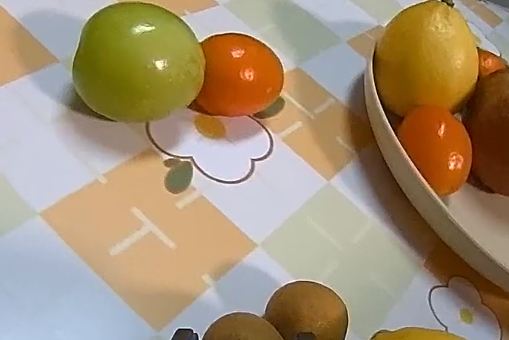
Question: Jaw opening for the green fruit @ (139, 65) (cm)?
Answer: 4.7 cm

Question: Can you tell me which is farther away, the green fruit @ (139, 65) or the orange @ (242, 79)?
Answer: the orange

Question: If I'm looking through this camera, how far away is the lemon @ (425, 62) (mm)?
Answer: 255 mm

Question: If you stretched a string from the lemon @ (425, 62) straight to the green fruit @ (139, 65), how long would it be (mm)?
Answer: 139 mm

